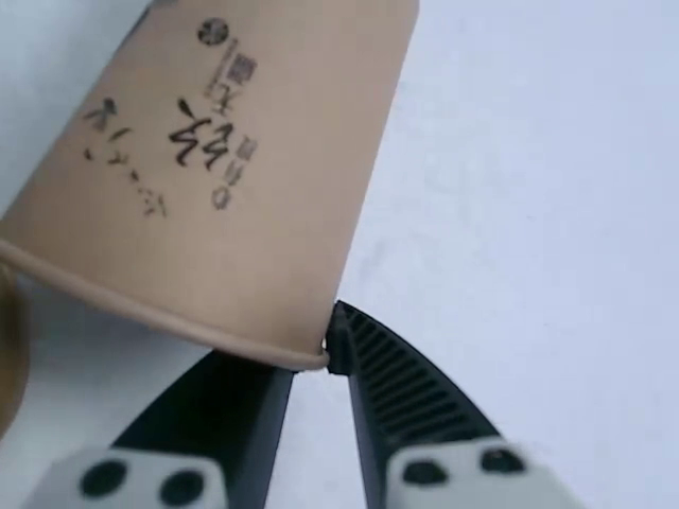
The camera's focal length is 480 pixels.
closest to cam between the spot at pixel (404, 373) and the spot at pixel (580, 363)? spot at pixel (404, 373)
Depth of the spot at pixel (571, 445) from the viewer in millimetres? 180
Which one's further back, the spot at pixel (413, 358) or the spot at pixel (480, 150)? spot at pixel (480, 150)
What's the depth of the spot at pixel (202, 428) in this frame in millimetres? 87
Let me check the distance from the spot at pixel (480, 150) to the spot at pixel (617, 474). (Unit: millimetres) 137
